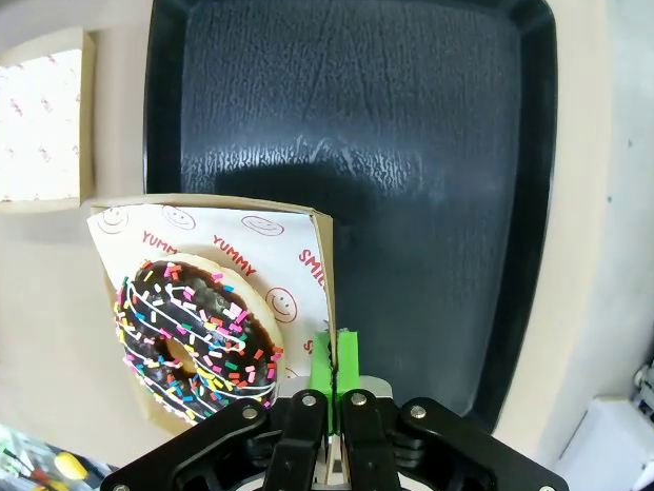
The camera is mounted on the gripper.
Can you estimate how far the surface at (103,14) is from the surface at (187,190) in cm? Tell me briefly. Estimated: 17.5 cm.
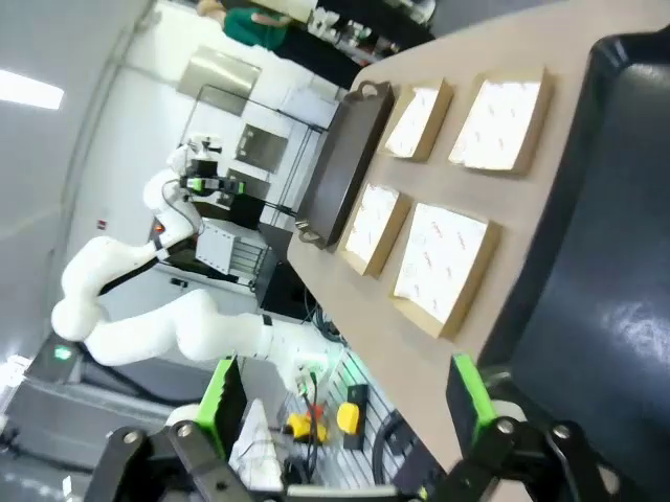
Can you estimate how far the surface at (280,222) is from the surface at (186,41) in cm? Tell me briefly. Estimated: 241.6 cm.
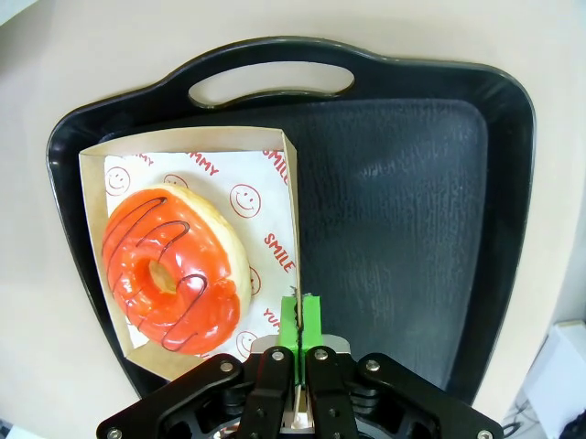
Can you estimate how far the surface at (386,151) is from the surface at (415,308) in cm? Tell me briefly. Estimated: 11.2 cm.
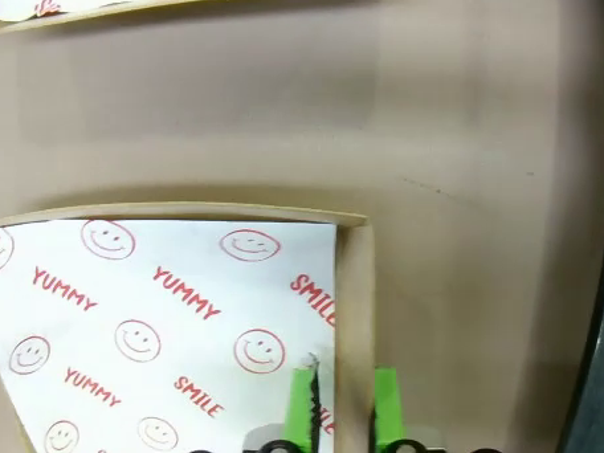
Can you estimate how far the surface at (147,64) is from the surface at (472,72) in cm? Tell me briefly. Estimated: 10.2 cm.
